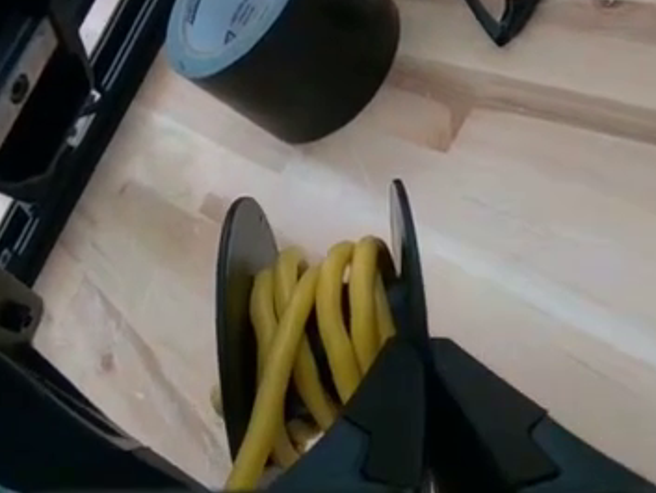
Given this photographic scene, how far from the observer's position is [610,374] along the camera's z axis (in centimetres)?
20.1

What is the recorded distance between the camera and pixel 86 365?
425 millimetres

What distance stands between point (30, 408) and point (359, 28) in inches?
9.92

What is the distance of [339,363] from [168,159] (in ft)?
1.201

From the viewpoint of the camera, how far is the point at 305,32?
11.18 inches

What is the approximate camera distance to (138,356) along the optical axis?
388 millimetres

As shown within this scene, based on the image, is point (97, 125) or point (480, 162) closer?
point (480, 162)

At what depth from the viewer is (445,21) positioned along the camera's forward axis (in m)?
0.310

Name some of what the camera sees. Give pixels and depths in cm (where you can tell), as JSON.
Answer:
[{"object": "grey tape roll", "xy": [275, 26], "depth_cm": 27.6}, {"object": "small spool", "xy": [242, 332], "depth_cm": 11.1}, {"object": "thin black cord", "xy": [504, 25]}]

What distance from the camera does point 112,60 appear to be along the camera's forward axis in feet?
1.701

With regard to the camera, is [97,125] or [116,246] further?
[97,125]

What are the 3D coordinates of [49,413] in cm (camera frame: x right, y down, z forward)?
(-4.5, 2.7, 10.0)

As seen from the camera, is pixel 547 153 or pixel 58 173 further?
pixel 58 173

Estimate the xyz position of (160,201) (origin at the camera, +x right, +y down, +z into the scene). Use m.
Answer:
(-0.116, -0.031, 0.433)

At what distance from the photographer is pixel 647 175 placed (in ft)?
0.707

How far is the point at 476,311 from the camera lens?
243 millimetres

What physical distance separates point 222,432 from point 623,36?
0.871 feet

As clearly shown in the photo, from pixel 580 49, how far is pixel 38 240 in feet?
1.450
